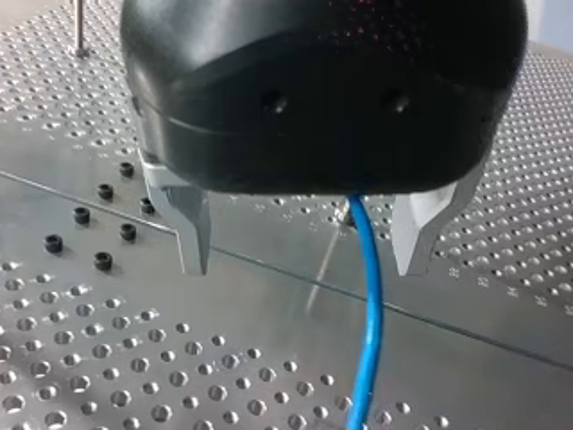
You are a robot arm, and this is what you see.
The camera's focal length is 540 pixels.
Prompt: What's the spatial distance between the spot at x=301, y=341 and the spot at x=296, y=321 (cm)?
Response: Close to 1.4 centimeters.

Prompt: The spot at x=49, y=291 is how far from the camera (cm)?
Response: That's 28.4 centimeters.

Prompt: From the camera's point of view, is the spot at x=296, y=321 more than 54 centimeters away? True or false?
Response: false

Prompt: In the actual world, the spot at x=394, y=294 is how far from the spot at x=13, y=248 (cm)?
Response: 22.9 centimeters

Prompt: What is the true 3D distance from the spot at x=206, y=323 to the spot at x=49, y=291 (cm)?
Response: 8.5 centimeters

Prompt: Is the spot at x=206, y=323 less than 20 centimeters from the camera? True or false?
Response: false

